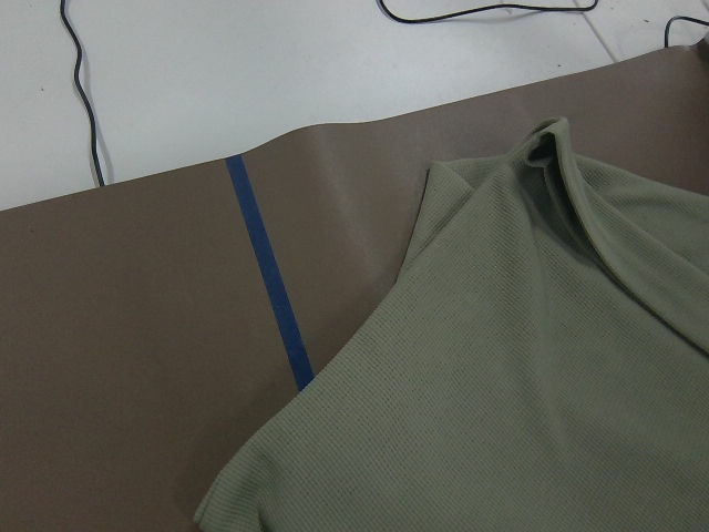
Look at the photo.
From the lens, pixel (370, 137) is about thirty-four centimetres away.
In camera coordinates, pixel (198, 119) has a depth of forty-six centimetres.
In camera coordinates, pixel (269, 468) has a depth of twenty-five centimetres.
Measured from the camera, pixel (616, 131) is thirty-six centimetres away.
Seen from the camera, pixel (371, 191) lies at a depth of thirty-three centimetres.
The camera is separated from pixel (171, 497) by twenty-five centimetres.
